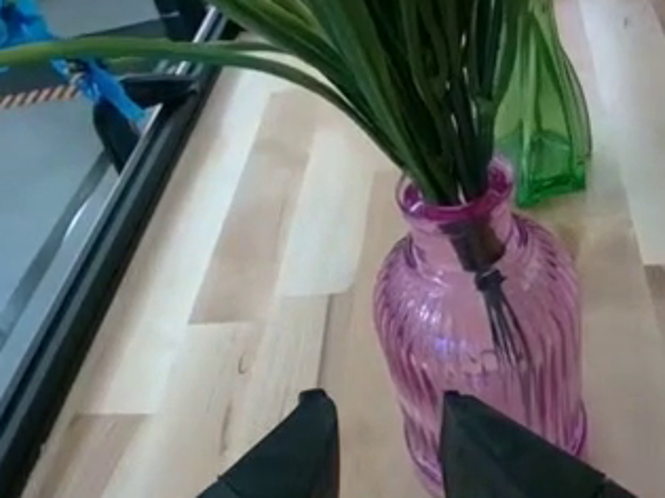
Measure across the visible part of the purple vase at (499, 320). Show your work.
Actual size ~ 5.8 cm
Endpoints: (384, 351), (578, 299)
Apparent size = sqrt((578 - 384)**2 + (351 - 299)**2) = 201 px
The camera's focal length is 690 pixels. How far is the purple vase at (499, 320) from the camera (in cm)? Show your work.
Depth = focal length * actual size / apparent size = 690 * 5.8 / 201 = 19.9 cm
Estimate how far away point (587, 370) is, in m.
0.273
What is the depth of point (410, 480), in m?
0.260
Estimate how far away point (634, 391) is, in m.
0.261
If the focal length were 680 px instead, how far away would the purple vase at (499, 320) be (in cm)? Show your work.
Depth = focal length * actual size / apparent size = 680 * 5.8 / 201 = 19.6 cm
